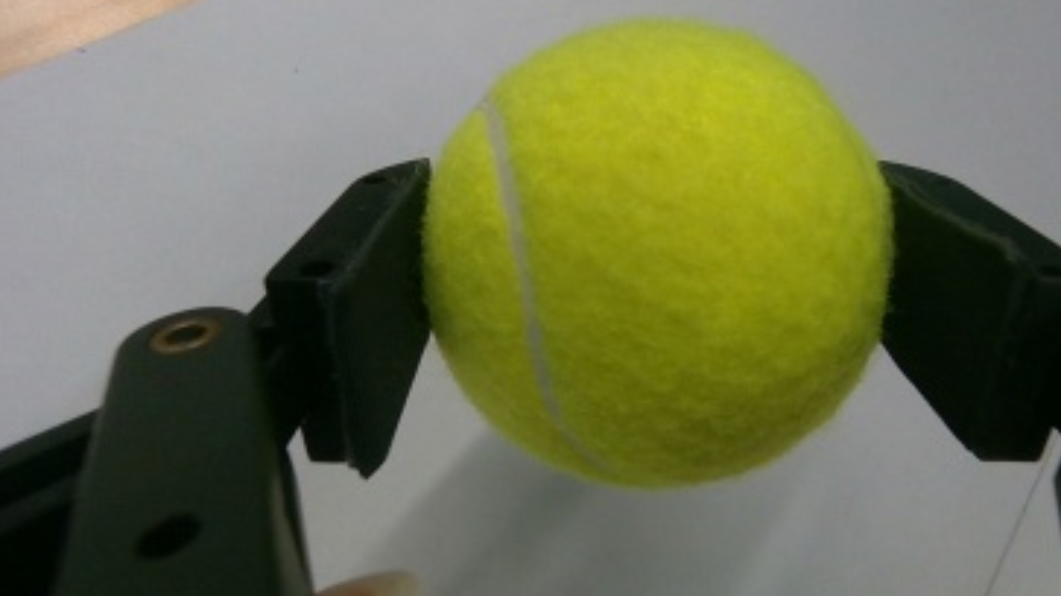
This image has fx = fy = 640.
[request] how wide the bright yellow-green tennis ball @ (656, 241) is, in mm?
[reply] Roughly 55 mm.
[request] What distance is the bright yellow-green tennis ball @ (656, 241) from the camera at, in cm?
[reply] 6.0 cm from the camera.
